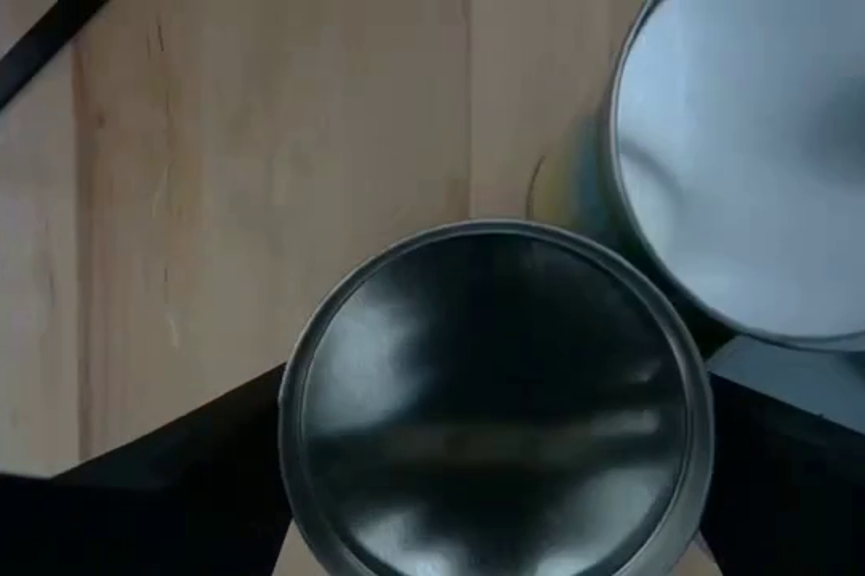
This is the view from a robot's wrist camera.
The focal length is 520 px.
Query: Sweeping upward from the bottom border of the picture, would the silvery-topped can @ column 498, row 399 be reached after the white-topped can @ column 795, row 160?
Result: no
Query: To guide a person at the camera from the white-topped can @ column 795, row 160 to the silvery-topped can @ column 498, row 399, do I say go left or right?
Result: left
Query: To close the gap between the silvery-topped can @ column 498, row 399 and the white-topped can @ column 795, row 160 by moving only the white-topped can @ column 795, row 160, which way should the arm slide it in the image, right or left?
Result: left
